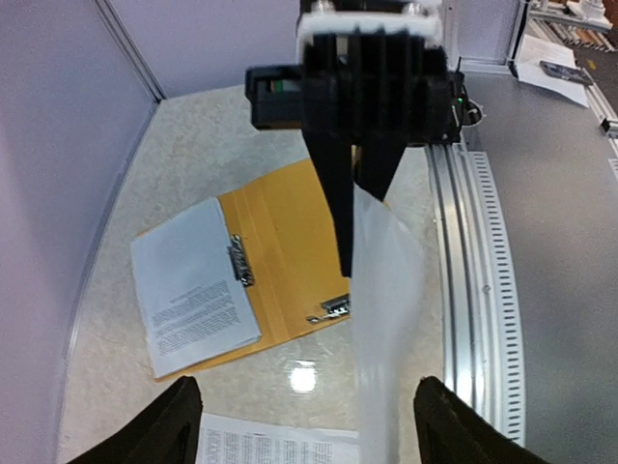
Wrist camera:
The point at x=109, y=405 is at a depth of 47.0 cm.
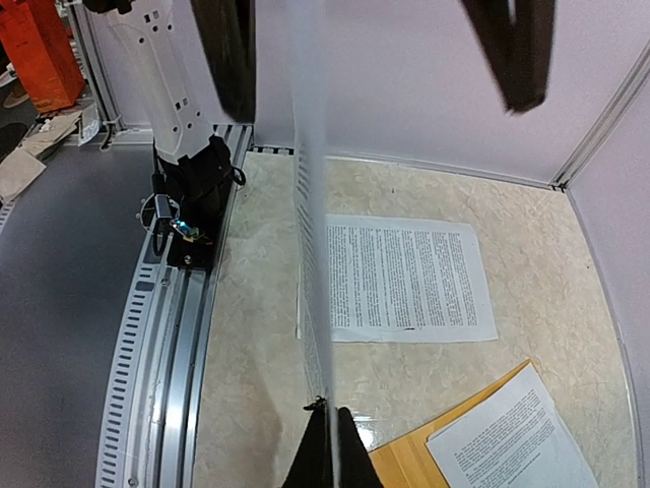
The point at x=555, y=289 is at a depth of 51.6 cm.
